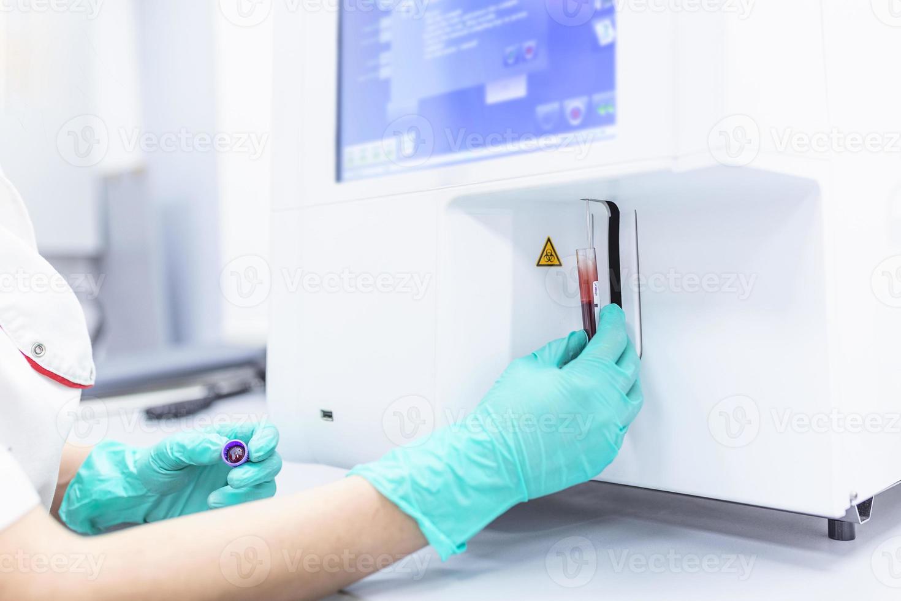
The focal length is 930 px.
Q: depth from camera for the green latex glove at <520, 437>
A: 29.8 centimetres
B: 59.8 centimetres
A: B
